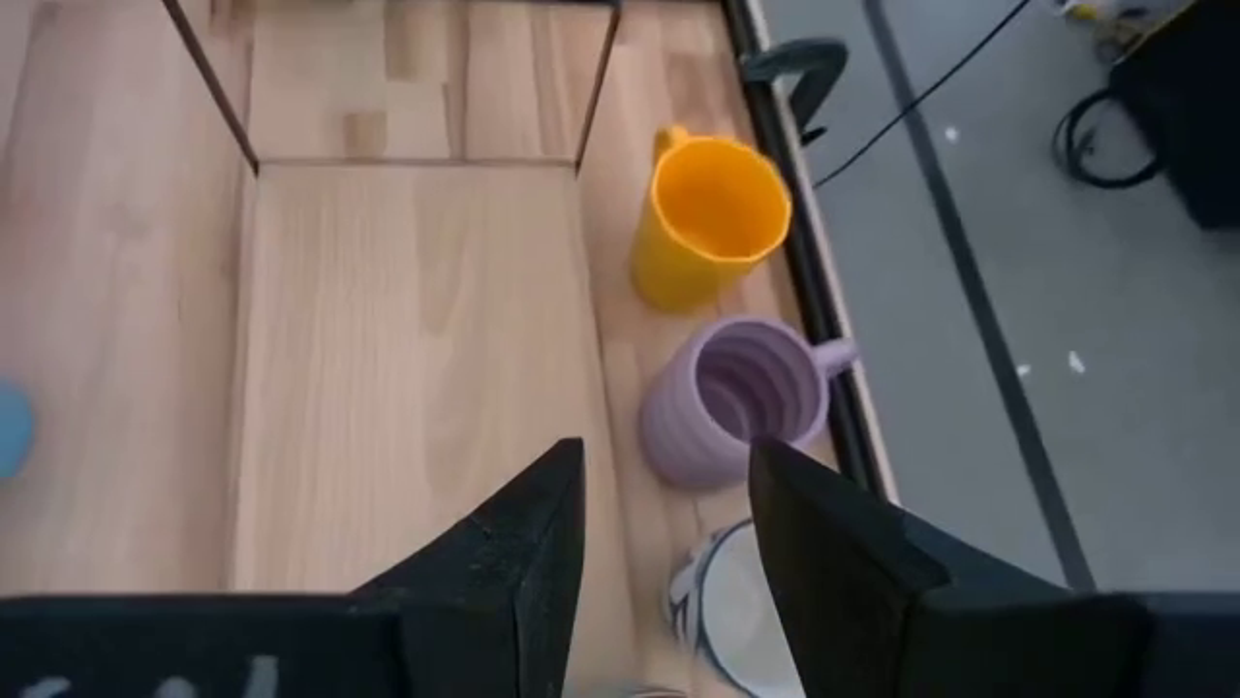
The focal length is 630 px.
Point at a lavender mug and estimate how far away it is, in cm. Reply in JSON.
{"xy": [739, 388], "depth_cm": 38.8}
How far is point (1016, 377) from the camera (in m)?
1.541
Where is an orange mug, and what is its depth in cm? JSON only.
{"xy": [717, 214], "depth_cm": 42.8}
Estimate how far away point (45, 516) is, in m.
0.337
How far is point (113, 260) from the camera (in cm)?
39.0
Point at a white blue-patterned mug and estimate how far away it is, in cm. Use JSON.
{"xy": [704, 609], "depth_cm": 29.6}
